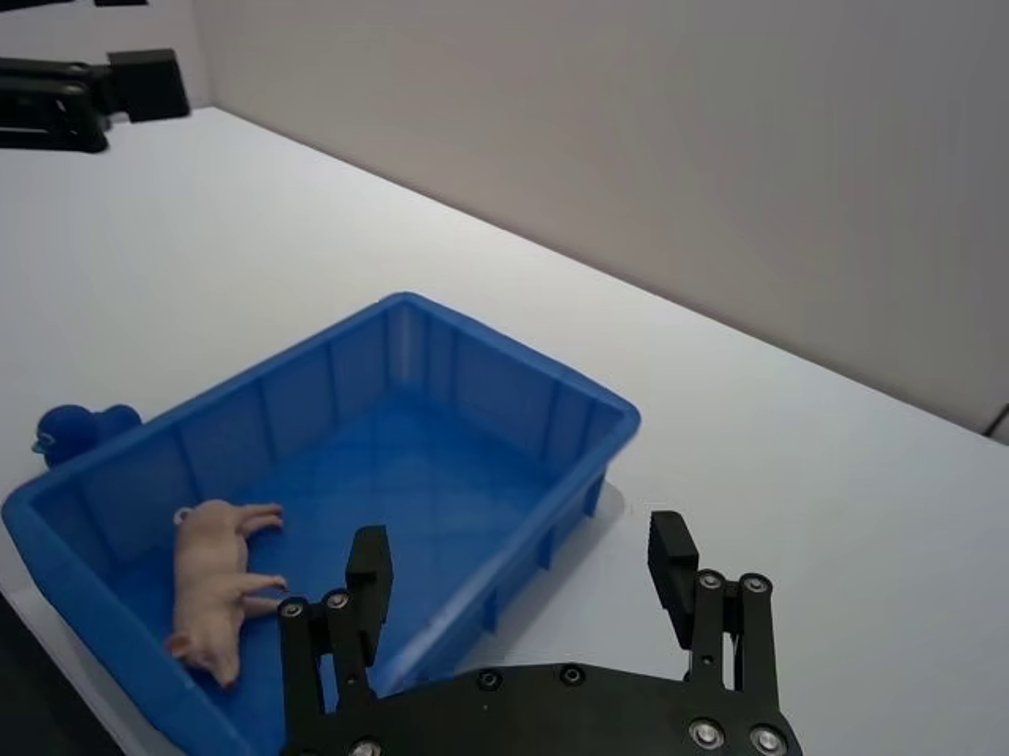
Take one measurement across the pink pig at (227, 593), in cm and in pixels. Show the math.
Real size ≈ 8.3 cm
Edge pixels: (221, 685), (234, 506)
Apparent size = √((234 - 221)² + (685 - 506)²) = 179 px
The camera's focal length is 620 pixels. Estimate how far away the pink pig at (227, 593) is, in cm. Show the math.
Depth = focal length × real size / apparent size = 620 × 8.3 / 179 = 28.7 cm
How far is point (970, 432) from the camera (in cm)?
46.3
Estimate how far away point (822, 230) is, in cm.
47.3
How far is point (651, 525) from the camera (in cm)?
17.3
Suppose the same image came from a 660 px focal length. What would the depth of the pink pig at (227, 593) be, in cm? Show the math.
Depth = focal length × real size / apparent size = 660 × 8.3 / 179 = 30.6 cm
